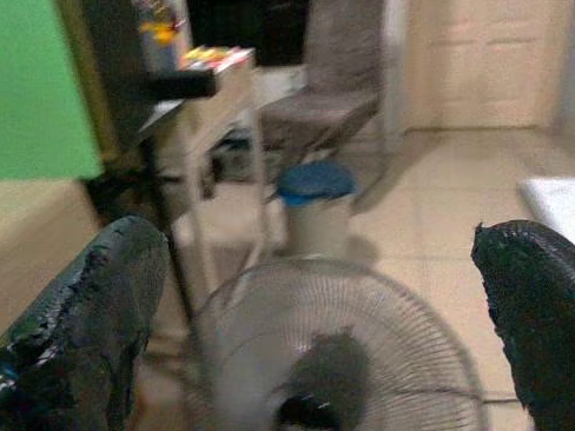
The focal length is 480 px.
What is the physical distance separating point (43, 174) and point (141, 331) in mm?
551

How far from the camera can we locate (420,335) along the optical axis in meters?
0.609

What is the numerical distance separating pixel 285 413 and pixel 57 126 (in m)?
0.454

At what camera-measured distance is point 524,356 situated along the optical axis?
0.084m

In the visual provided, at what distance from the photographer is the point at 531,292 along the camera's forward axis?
8.1 centimetres

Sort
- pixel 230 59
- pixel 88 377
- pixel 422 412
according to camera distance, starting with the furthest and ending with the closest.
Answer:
pixel 230 59 → pixel 422 412 → pixel 88 377

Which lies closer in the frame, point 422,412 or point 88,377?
point 88,377

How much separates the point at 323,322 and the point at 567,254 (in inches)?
24.74

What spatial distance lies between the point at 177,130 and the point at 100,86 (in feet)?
1.056

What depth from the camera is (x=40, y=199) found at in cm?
50.1

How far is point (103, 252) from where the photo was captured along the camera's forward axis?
7.6cm

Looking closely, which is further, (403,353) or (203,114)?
(203,114)

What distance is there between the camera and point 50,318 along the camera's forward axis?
65 mm

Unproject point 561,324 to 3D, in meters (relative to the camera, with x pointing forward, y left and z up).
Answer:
(0.074, -0.042, -0.017)

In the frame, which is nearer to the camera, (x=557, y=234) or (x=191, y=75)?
(x=557, y=234)

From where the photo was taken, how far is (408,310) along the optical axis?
24.31 inches

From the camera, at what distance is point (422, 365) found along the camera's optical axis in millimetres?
608

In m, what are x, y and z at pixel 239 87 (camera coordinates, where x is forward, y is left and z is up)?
(1.129, 0.114, 0.303)

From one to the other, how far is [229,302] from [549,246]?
0.625 metres

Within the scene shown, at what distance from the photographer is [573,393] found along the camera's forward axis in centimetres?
7.2

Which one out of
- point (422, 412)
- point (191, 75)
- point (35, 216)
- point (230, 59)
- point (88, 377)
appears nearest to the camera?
point (88, 377)

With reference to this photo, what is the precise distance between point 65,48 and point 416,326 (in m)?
0.519

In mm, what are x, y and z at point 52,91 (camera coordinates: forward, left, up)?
(517, 256, 135)
